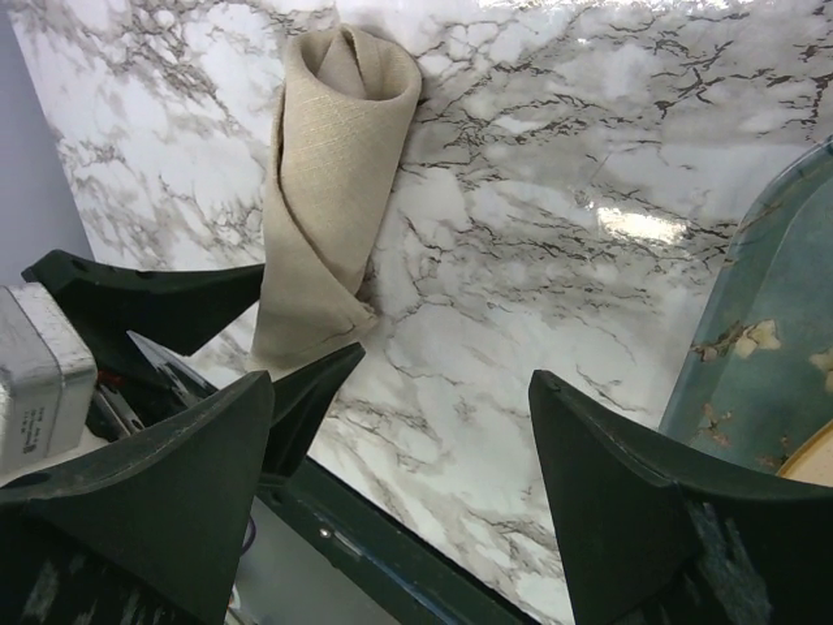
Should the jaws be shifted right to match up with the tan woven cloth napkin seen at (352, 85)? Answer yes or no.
No.
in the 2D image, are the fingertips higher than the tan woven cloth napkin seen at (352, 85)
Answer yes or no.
No.
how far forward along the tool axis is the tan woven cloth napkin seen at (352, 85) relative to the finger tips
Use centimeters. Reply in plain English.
Measured along the approach axis, the fingertips are short of the tan woven cloth napkin seen at (352, 85) by 12.8 centimeters.
